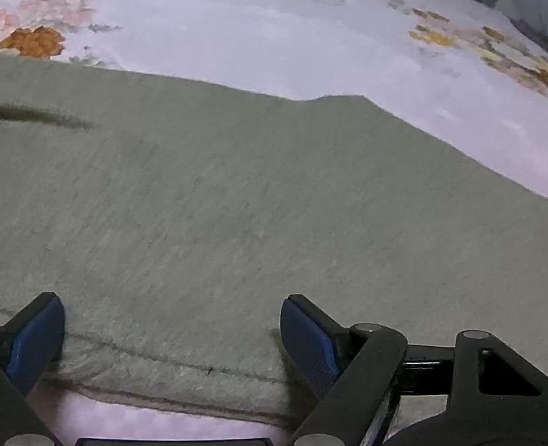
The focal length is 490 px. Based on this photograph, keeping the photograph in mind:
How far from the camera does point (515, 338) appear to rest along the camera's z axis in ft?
0.77

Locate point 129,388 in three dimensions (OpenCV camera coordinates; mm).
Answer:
(-45, 54, 150)

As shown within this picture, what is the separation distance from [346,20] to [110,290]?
1.827 ft

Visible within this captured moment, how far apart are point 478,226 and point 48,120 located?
0.26 m

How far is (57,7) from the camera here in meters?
0.42

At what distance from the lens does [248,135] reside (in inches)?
10.89

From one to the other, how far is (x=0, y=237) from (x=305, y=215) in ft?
0.47

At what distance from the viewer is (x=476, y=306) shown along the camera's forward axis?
239mm

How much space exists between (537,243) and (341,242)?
0.536ft

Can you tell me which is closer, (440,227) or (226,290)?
(226,290)

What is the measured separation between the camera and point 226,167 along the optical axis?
0.25 metres

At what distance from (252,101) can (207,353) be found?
189 millimetres

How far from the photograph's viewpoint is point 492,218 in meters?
0.31

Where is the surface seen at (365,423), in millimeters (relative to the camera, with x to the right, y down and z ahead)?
(16, 32, 74)

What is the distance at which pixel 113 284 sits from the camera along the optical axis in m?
0.17

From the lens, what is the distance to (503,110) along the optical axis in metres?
0.54

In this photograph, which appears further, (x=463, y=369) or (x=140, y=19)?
(x=140, y=19)

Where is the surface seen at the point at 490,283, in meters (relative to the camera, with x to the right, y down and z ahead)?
(0.124, 0.035, 0.263)

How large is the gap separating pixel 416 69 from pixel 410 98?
0.10 m

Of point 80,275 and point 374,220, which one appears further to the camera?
point 374,220

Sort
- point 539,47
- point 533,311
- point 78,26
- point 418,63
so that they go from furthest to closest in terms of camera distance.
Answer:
point 539,47 > point 418,63 > point 78,26 > point 533,311

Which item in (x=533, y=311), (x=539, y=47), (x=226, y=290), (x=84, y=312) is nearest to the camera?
(x=84, y=312)

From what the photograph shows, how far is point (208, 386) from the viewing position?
15.7 cm
